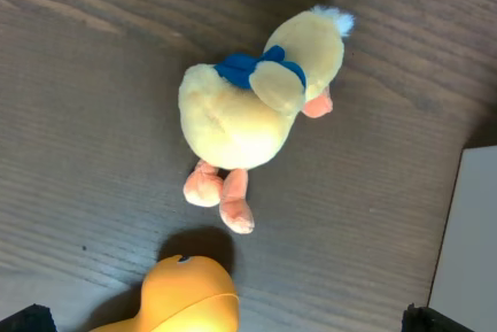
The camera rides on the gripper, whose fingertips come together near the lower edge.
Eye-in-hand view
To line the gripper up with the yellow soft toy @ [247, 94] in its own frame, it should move 0.012 m to the right and 0.031 m up.
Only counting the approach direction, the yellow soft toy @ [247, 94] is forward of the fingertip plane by 0.140 m.
